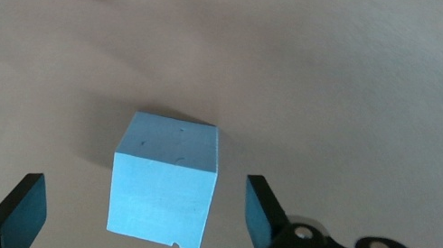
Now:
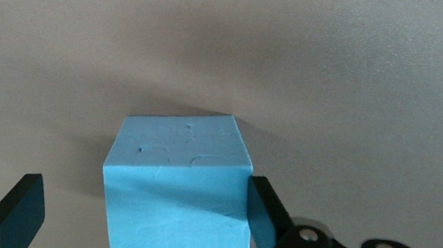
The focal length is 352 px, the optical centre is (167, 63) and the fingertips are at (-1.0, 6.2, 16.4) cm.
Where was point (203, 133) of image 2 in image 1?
[191, 138]
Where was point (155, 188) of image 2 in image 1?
[148, 175]
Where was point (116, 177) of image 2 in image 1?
[122, 163]
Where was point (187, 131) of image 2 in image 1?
[179, 134]
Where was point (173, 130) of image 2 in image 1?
[169, 131]
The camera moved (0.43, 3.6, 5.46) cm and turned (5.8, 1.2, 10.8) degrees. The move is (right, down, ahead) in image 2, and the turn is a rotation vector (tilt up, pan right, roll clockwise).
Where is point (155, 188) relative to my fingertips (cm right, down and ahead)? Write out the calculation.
Same point in image 1: (148, 175)
Lens distortion: small
Corrected for the turn = (148, 175) rotated by (-5.8, -1.2, -10.8) degrees = (165, 218)
Shift in y = 218 - 188 = 30 px
Pixels from centre = 218 - 63 = 155 px
Depth = (focal length * move down - pixels from centre * move ahead) / shift = (352 * 3.6 - 155 * 5.46) / 30 = (1267.2 - 846.3) / 30 = 420.9 / 30 = 14.0 cm
Right of the camera = (x - centre x) * depth / focal length = (155 - 167) * 14.0 / 352 = -0.5 cm
Down from the camera = (y - centre y) * depth / focal length = (188 - 63) * 14.0 / 352 = 5.0 cm
From the fingertips = (right, down, depth) - fingertips = (-0.5, 5.0, 14.0) - (-1.0, 6.2, 16.4) = (0.5, -1.2, -2.4) cm
Between the fingers? maybe
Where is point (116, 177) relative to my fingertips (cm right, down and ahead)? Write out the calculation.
Same point in image 1: (122, 163)
Lens distortion: small
Corrected for the turn = (122, 163) rotated by (-5.8, -1.2, -10.8) degrees = (137, 211)
Shift in y = 211 - 177 = 34 px
Pixels from centre = 211 - 63 = 148 px
Depth = (focal length * move down - pixels from centre * move ahead) / shift = (352 * 3.6 - 148 * 5.46) / 34 = (1267.2 - 808.08) / 34 = 459.12 / 34 = 13.5 cm
Right of the camera = (x - centre x) * depth / focal length = (116 - 167) * 13.5 / 352 = -2.0 cm
Down from the camera = (y - centre y) * depth / focal length = (177 - 63) * 13.5 / 352 = 4.4 cm
From the fingertips = (right, down, depth) - fingertips = (-2.0, 4.4, 13.5) - (-1.0, 6.2, 16.4) = (-1.0, -1.8, -2.9) cm
Between the fingers? no
